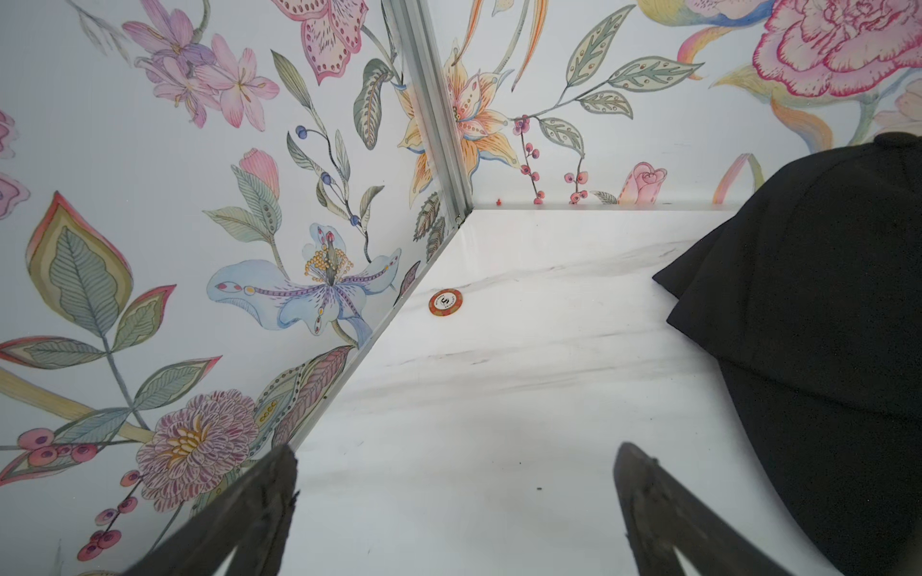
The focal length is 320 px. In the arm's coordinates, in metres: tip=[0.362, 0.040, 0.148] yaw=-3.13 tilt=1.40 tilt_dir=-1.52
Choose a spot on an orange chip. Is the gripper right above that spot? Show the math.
Orange chip: at (445, 303)
Where the gripper would land: below the picture
Gap right in the picture ≈ -0.045 m
Gap up in the picture ≈ 0.231 m
Picture right, in the arm's axes = (cos(yaw), sin(yaw)) = (cos(-3.13), sin(-3.13)) = (-1.000, -0.012)
Picture up, in the arm's axes = (-sin(yaw), cos(yaw)) = (0.012, -1.000)
Move = gap right · picture right + gap up · picture up = -0.045 · (-1.000, -0.012) + 0.231 · (0.012, -1.000) = (0.048, -0.230) m
New position = tip + move = (0.362, 0.040) + (0.048, -0.230) = (0.410, -0.190) m
Distance to move = √(0.048² + (-0.230)²) = 0.235 m
Lined up (within 0.02 m)? 0.235 ≥ 0.02, so no
